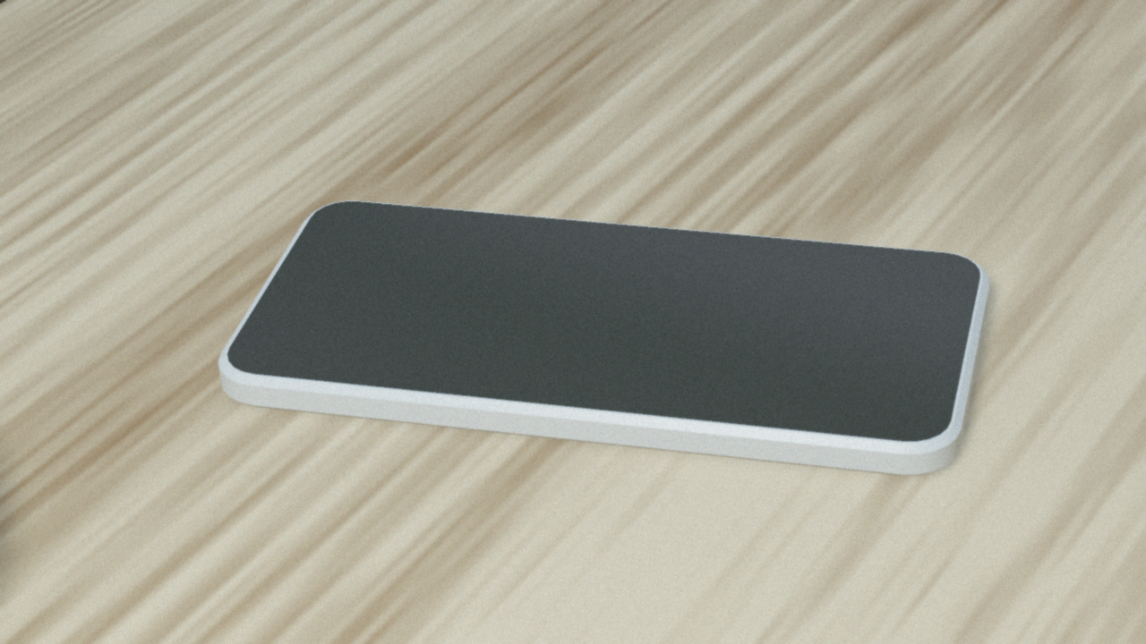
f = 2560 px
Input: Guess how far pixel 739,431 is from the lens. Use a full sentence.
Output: In this image, the depth of pixel 739,431 is roughly 0.511 meters.
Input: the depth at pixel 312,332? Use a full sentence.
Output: The camera sees pixel 312,332 at a depth of 0.547 meters.
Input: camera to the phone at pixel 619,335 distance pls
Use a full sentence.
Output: The estimated depth of the phone at pixel 619,335 from the camera is 0.540 meters.
